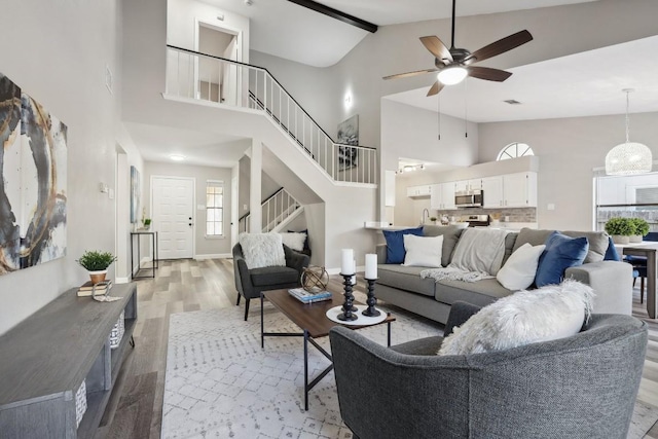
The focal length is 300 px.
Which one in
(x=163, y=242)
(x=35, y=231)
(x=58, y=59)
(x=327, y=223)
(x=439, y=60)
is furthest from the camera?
(x=163, y=242)

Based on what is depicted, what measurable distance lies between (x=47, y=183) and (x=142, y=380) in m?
1.41

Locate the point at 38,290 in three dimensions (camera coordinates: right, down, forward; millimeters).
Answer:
(-1717, 419, 1795)

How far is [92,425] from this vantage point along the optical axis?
1383 mm

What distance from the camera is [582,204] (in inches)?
229

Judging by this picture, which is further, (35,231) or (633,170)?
(633,170)

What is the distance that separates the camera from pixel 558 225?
6.10m

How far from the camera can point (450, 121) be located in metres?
6.91

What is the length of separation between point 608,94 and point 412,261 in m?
4.27

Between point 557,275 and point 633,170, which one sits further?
point 633,170

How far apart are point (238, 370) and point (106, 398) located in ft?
2.70

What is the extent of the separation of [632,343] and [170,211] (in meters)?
8.23

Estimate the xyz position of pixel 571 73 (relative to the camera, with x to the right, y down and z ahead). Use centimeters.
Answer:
(335, -202, 421)

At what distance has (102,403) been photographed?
1.54 meters

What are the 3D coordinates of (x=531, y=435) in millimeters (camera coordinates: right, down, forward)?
(522, 558, 785)

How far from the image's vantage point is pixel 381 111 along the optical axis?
6.07 m

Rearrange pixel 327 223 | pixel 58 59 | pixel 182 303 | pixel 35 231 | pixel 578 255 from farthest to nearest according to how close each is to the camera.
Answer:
1. pixel 327 223
2. pixel 182 303
3. pixel 578 255
4. pixel 58 59
5. pixel 35 231

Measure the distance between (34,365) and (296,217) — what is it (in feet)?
19.5

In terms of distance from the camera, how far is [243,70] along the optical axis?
5586 millimetres

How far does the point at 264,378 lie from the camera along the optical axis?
2.11m

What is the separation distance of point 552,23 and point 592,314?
177 inches

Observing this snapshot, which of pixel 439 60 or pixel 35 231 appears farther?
pixel 439 60

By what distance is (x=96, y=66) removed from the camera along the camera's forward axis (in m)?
2.90
